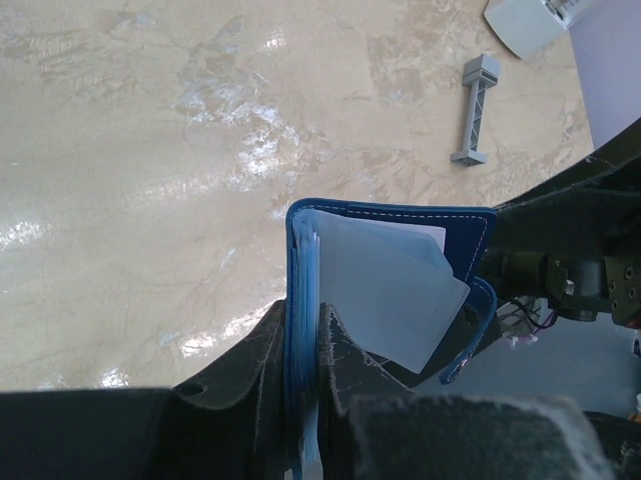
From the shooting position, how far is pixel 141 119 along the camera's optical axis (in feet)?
1.134

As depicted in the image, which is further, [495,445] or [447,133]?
[447,133]

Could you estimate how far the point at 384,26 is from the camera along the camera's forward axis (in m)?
0.457

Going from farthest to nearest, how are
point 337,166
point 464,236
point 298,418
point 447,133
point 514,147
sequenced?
point 514,147 → point 447,133 → point 337,166 → point 464,236 → point 298,418

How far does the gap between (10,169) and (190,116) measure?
0.149 m

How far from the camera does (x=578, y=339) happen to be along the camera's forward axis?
616 millimetres

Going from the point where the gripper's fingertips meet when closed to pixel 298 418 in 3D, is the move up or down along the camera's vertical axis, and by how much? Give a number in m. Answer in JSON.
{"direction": "down", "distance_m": 0.025}

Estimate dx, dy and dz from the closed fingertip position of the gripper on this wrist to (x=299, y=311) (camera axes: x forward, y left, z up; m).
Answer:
(-0.030, 0.000, 0.004)

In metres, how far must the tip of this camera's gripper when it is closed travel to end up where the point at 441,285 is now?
0.064

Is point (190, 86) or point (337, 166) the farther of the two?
point (337, 166)

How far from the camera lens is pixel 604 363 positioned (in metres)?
0.646

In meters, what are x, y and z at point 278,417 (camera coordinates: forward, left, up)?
(0.109, 0.013, -0.049)

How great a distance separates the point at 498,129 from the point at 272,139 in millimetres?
333

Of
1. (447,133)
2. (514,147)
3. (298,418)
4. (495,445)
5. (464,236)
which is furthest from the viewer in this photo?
(514,147)

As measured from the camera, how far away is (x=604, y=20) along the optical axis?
0.581 m

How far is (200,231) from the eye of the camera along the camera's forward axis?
0.369 m

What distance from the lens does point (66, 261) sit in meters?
0.322

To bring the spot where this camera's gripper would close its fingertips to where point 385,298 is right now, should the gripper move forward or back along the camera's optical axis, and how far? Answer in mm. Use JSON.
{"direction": "forward", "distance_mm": 26}

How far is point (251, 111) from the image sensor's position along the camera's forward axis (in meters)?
0.389

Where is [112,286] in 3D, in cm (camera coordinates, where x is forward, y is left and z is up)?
(33.7, 18.7, -3.8)

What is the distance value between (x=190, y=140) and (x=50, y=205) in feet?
0.420

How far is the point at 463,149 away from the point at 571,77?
0.285 metres

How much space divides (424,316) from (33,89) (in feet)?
1.143

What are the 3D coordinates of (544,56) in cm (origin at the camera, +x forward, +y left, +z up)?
(58.5, -33.0, 28.4)

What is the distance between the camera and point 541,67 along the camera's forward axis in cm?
58.2

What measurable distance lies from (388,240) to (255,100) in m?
0.286

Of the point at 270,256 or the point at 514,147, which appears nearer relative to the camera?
the point at 270,256
